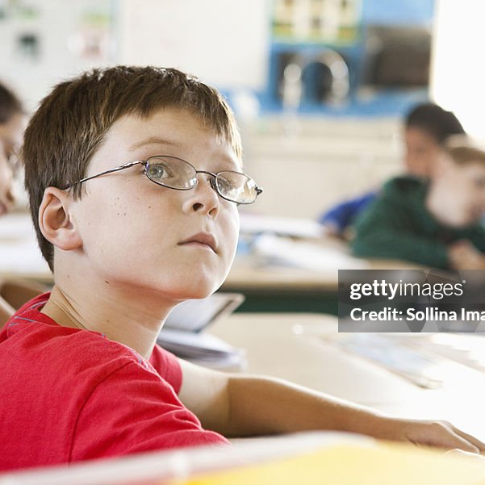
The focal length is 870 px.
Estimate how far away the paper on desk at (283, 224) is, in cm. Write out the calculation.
Endpoints: (240, 223), (324, 229)
True size ~ 26.1 cm
Size in pixels = sqrt((324 - 240)**2 + (229 - 223)**2) = 84 px
Distance from the camera = focal length * true size / size in pixels = 870 * 26.1 / 84 = 270.3 cm
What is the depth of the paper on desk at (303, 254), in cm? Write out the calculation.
Endpoints: (253, 245), (367, 267)
True size ~ 34.3 cm
Size in pixels = sqrt((367 - 253)**2 + (267 - 245)**2) = 116 px
Distance from the camera = focal length * true size / size in pixels = 870 * 34.3 / 116 = 257.2 cm
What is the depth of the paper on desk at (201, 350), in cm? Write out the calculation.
Endpoints: (158, 336), (245, 361)
True size ~ 13.9 cm
Size in pixels = sqrt((245 - 158)**2 + (361 - 336)**2) = 91 px
Distance from the camera = focal length * true size / size in pixels = 870 * 13.9 / 91 = 132.9 cm
